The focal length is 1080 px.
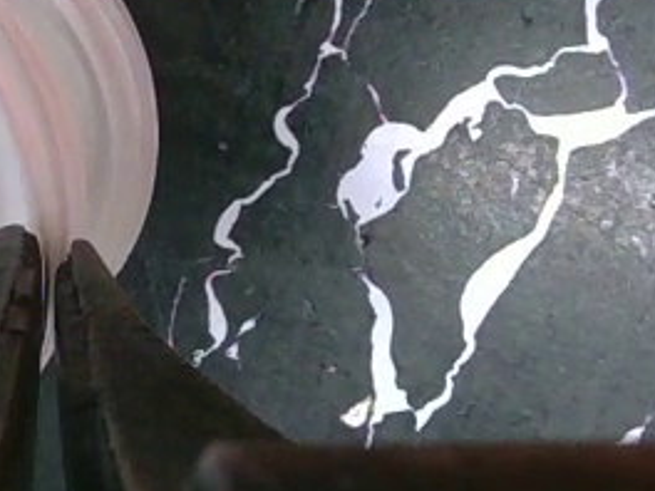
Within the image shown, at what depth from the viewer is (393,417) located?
0.720ft

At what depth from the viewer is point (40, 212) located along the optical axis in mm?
150

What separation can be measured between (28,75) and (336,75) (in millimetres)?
63

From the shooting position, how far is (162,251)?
207mm

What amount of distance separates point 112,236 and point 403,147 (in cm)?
5.5

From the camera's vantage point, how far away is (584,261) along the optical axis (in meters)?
0.205

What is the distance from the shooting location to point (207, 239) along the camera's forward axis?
0.206 m

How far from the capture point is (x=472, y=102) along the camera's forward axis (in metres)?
0.194

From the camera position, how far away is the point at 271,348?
215 millimetres

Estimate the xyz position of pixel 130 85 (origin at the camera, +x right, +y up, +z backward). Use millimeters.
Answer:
(-33, 27, -178)

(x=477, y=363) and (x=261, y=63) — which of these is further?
(x=477, y=363)

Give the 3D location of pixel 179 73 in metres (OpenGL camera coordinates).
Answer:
(-0.027, 0.031, -0.193)

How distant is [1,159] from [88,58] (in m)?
0.027

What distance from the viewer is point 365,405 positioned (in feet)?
0.717

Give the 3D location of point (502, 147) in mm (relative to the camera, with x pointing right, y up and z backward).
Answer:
(29, 17, -197)

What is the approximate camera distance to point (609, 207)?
0.659 feet

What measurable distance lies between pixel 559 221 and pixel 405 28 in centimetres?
4.4

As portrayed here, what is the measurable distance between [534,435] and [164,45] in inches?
3.94

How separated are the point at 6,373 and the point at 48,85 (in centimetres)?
6.5
